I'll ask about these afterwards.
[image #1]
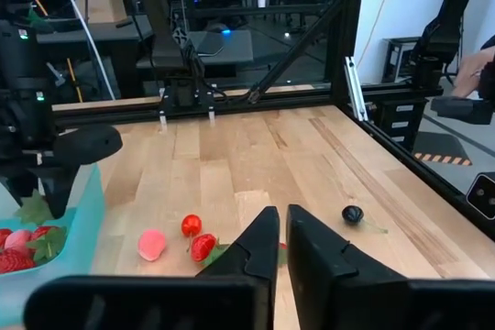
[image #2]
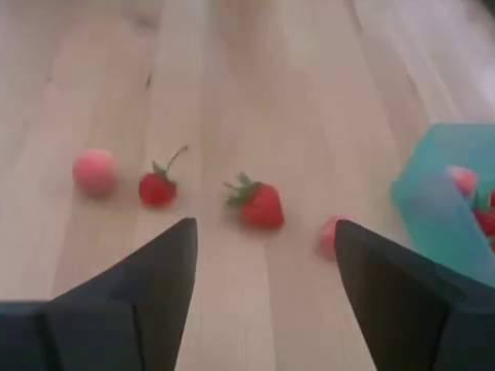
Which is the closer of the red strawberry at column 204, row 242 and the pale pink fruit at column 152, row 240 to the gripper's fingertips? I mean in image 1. the red strawberry
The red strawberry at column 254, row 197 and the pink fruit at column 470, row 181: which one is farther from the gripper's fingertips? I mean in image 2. the pink fruit
